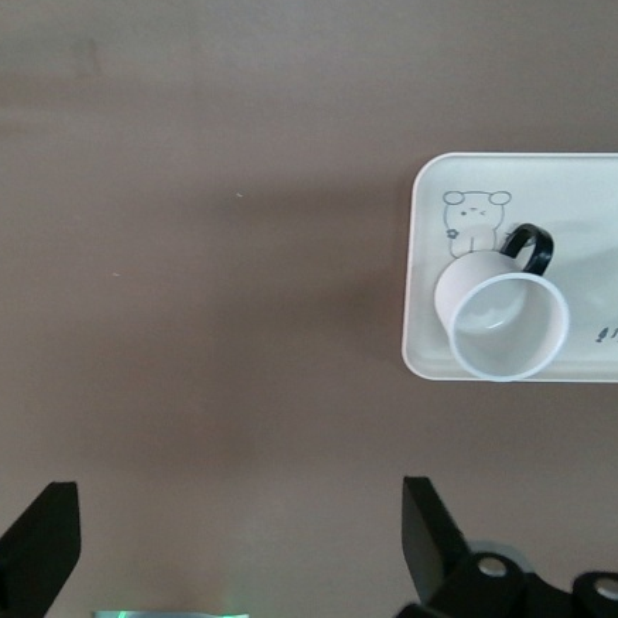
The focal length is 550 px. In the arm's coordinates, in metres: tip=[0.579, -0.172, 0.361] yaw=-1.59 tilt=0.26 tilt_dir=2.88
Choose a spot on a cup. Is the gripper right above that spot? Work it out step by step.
Cup: pixel (502, 320)
Where the gripper would land: (291, 221)
Error right in the picture: about 0.202 m
Error up in the picture: about -0.099 m
Picture right, in the arm's axes = (cos(yaw), sin(yaw)) = (cos(-1.59), sin(-1.59)) = (-0.019, -1.000)
Picture up, in the arm's axes = (-sin(yaw), cos(yaw)) = (1.000, -0.019)
Move = error right * picture right + error up * picture up = 0.202 * (-0.019, -1.000) + (-0.099) * (1.000, -0.019) = (-0.103, -0.200) m
Goal = tip + move = (0.579, -0.172) + (-0.103, -0.200) = (0.476, -0.372) m
Distance to move = sqrt((-0.103)^2 + (-0.200)^2) = 0.225 m
Lined up (within 0.02 m)? 0.225 >= 0.02, so no
